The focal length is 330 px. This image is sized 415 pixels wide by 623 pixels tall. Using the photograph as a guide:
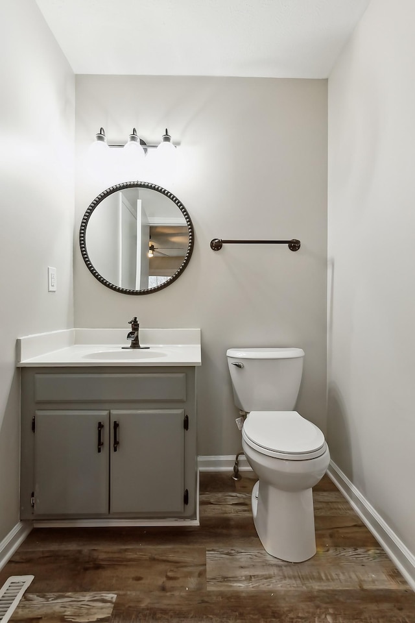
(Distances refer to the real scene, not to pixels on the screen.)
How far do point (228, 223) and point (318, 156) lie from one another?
2.21ft

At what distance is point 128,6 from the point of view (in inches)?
59.7

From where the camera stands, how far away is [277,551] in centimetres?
130

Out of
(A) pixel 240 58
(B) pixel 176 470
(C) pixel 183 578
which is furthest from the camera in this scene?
(A) pixel 240 58

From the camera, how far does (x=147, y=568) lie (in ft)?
4.10

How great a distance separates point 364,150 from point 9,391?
1907 millimetres

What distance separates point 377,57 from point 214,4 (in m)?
0.76

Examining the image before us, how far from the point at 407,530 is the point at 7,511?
60.8 inches

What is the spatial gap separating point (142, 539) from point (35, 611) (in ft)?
1.43

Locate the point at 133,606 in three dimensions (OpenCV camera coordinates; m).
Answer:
(-0.24, 0.98, 1.10)

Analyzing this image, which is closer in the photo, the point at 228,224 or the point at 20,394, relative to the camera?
the point at 20,394

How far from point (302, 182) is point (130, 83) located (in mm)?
1168

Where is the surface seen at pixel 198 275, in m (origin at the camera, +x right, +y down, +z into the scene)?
(-0.06, -0.21, 1.97)

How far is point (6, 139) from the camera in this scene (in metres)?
1.28

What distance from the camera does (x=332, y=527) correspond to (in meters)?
1.48

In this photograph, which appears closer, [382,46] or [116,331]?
[382,46]

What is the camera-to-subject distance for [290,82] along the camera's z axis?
1.97 meters

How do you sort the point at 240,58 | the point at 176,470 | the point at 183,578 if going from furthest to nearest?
1. the point at 240,58
2. the point at 176,470
3. the point at 183,578

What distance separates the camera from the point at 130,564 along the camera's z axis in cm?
127

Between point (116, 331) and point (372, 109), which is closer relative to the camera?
point (372, 109)

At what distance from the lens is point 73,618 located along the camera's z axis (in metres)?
1.06

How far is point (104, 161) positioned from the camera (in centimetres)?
186

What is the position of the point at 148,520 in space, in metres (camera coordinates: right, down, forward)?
(-0.26, 0.92, 1.46)
